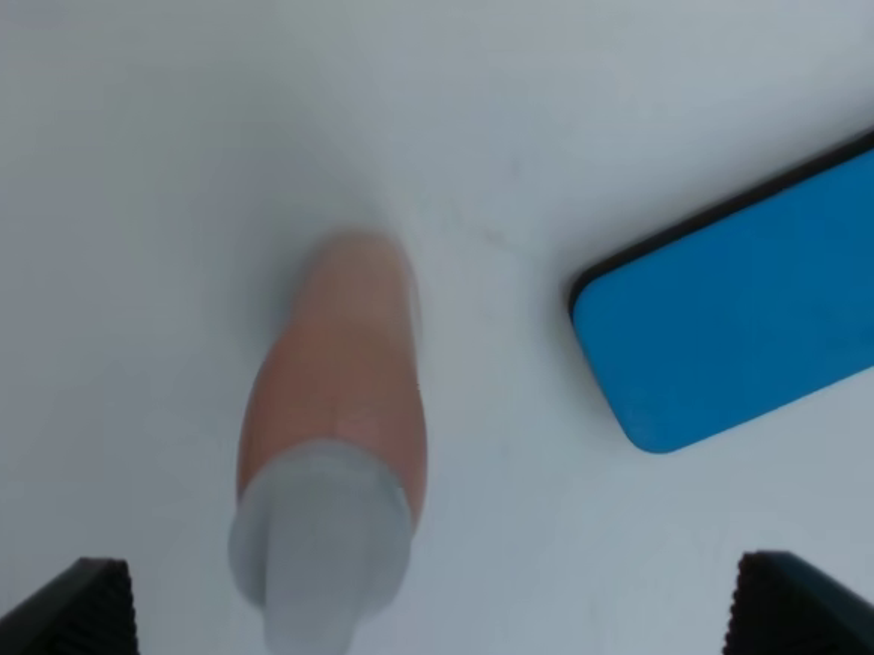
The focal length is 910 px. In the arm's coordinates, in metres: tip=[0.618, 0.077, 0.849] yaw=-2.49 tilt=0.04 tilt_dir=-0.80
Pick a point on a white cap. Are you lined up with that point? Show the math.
White cap: pixel (319, 550)
Where the gripper would land: (422, 512)
Gap right in the image ≈ -0.016 m
Gap up in the image ≈ -0.001 m
Image right, in the arm's axes = (cos(yaw), sin(yaw)) = (cos(-2.49), sin(-2.49)) = (-0.795, -0.606)
Image up, in the arm's axes = (-sin(yaw), cos(yaw)) = (0.606, -0.795)
Move = gap right × image right + gap up × image up = -0.016 × (-0.795, -0.606) + (-0.001) × (0.606, -0.795) = (0.012, 0.010) m
Target = tip + move = (0.618, 0.077) + (0.012, 0.010) = (0.630, 0.087) m
Length of the move = √(0.012² + 0.010²) = 0.016 m
Lined up (within 0.02 m)? 0.016 < 0.02, so yes
